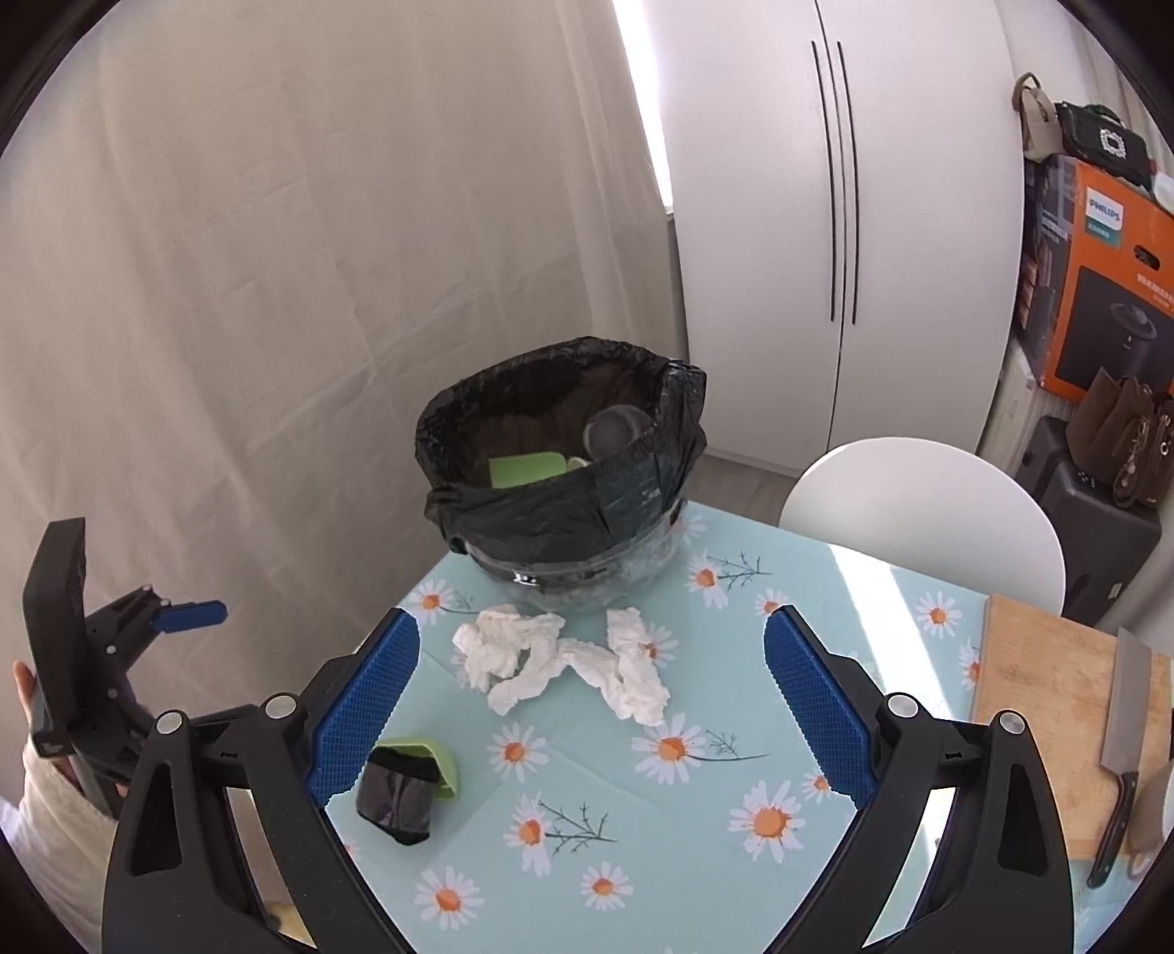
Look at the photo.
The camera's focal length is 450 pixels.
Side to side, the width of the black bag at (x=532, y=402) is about 239 millimeters.
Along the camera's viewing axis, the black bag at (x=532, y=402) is 512 millimeters out.
